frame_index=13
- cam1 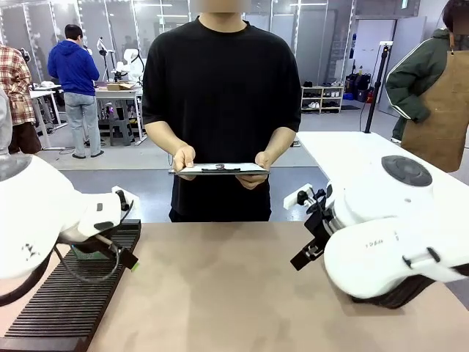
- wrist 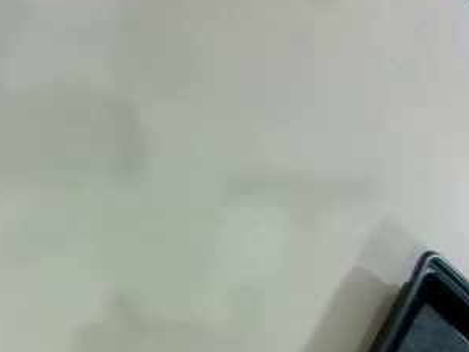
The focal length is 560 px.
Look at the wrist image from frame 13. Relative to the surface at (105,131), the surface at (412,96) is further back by 6.7cm.
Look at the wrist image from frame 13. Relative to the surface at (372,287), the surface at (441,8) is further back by 6.6cm.
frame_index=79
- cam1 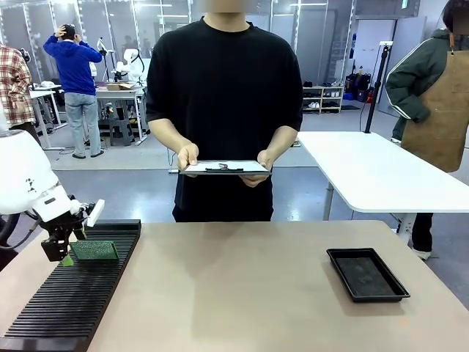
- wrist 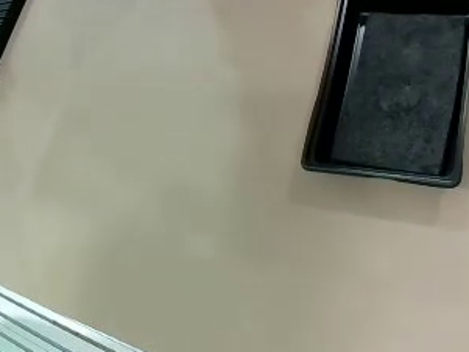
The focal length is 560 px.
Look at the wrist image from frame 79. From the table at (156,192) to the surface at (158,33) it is 21.4cm.
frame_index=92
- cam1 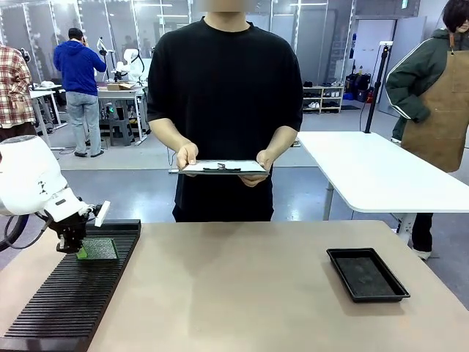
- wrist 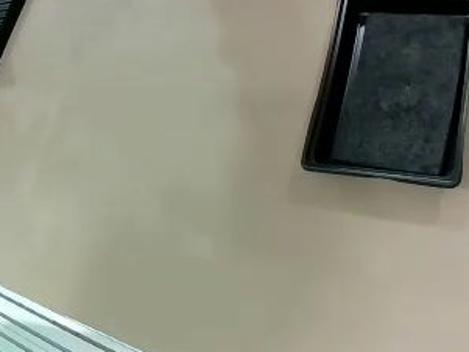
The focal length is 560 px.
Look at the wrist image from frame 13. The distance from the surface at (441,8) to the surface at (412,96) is 8.2cm.
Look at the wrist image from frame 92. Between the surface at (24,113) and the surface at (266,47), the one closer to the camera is the surface at (266,47).
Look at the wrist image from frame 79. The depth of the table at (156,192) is 59.1cm.
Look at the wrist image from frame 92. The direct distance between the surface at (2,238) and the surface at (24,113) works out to 18.9cm.
